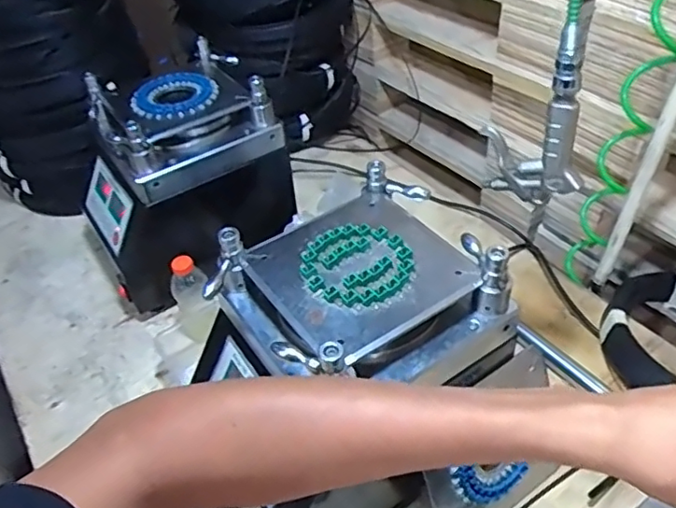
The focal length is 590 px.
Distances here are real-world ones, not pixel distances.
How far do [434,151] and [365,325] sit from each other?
846 millimetres

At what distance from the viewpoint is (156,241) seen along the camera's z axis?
0.856 meters

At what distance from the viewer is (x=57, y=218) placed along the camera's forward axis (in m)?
1.081

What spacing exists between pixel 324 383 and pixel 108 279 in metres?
0.764

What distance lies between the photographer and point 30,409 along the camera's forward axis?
790mm

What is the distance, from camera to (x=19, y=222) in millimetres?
1099

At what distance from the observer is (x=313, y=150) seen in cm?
122.4

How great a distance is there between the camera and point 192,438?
12.29 inches

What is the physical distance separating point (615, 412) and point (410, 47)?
3.721 feet

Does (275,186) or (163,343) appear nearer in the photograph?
(163,343)

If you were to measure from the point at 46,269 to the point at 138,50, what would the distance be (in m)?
0.427

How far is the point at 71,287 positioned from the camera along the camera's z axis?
37.50 inches

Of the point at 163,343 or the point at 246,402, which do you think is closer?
the point at 246,402

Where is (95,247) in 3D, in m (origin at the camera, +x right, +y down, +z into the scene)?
(-0.429, -0.011, 1.043)

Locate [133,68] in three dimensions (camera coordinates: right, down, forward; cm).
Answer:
(-37.7, -34.2, 108.8)

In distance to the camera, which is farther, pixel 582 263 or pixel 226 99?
pixel 582 263

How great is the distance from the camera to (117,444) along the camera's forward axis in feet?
1.032

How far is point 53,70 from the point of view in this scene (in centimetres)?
91.1

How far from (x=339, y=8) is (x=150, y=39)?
0.362 metres

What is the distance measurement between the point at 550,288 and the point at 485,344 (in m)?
0.373

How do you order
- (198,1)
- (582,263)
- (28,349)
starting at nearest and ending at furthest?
(28,349) → (582,263) → (198,1)

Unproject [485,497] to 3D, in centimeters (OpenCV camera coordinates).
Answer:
(14.9, 24.6, 59.6)

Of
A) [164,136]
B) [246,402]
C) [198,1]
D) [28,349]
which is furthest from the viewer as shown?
[198,1]
